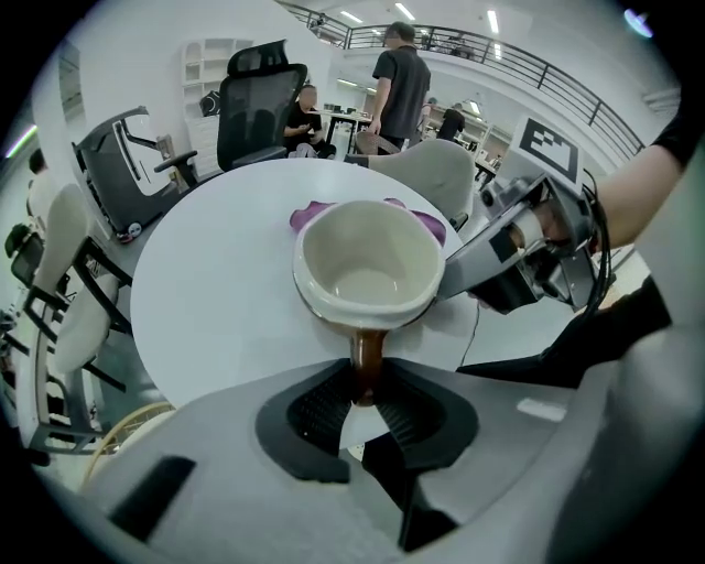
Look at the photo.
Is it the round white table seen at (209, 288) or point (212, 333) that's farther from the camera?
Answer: round white table seen at (209, 288)
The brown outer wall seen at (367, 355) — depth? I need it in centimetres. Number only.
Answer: 9.6
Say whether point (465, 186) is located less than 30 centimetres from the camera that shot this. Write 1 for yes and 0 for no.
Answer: 0
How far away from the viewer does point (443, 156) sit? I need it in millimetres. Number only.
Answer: 521
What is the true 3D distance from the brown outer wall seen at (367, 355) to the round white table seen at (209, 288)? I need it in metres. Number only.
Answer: 0.168
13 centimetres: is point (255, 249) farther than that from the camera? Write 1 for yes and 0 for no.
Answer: 1
